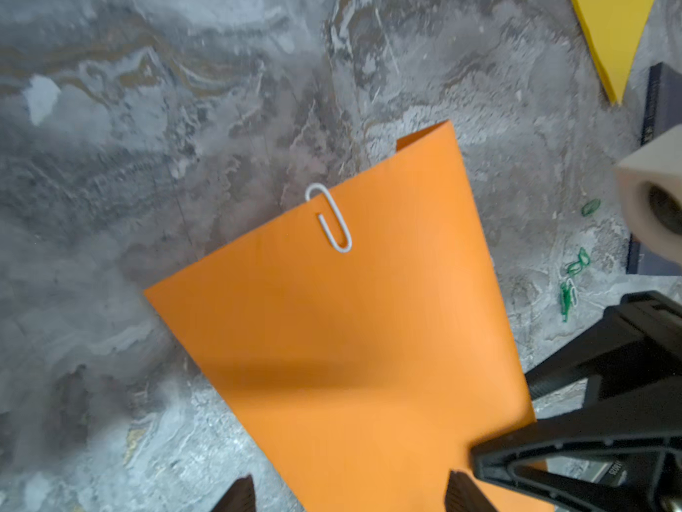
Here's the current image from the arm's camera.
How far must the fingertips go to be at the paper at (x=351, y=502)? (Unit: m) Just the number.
0.050
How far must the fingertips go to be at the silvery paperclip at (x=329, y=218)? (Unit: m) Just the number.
0.073
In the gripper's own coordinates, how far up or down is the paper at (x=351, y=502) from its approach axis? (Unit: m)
0.043 down
